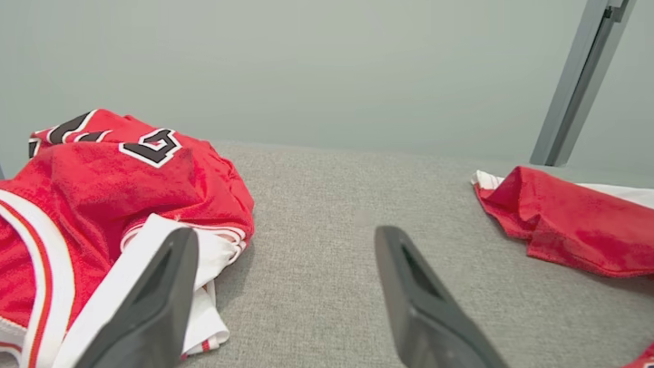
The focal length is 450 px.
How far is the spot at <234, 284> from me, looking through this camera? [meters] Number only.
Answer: 0.260
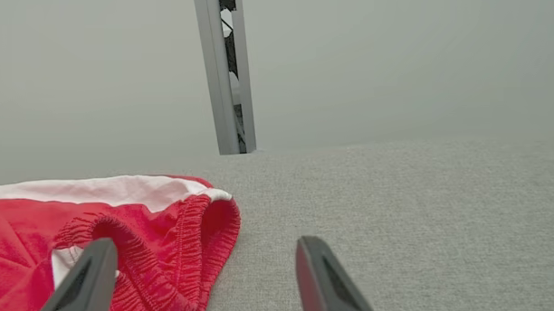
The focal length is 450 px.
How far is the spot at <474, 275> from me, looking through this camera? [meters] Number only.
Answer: 0.281
